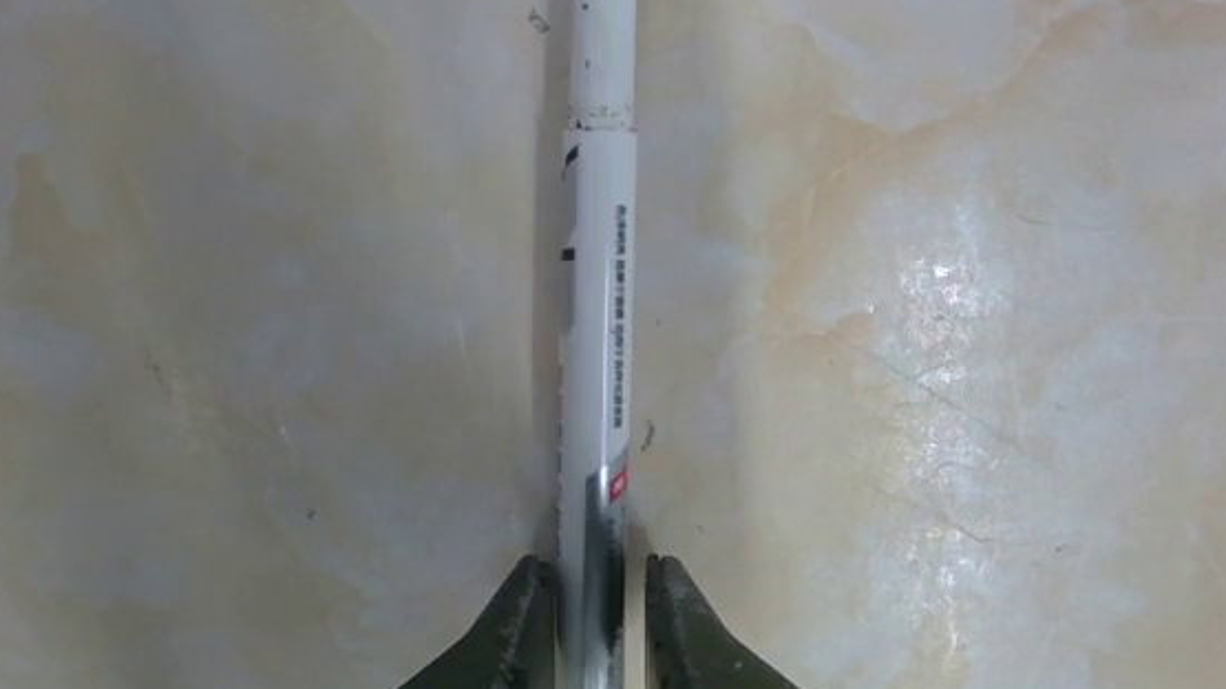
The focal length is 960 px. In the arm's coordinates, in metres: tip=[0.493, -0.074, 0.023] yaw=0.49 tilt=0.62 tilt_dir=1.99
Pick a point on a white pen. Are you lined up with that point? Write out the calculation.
White pen: pixel (599, 345)
Going straight down, the gripper lands at: (601, 578)
Error right in the image ≈ 0.000 m
Error up in the image ≈ 0.038 m
Image right, in the arm's axes = (cos(yaw), sin(yaw)) = (cos(0.49), sin(0.49)) = (0.882, 0.471)
Image up, in the arm's axes = (-sin(yaw), cos(yaw)) = (-0.471, 0.882)
Move = error right · image right + error up · image up = 0.000 · (0.882, 0.471) + 0.038 · (-0.471, 0.882) = (-0.018, 0.034) m
Target = tip + move = (0.493, -0.074) + (-0.018, 0.034) = (0.475, -0.040) m
Distance to move = √((-0.018)² + 0.034²) = 0.038 m
Lined up (within 0.02 m)? 0.038 ≥ 0.02, so no
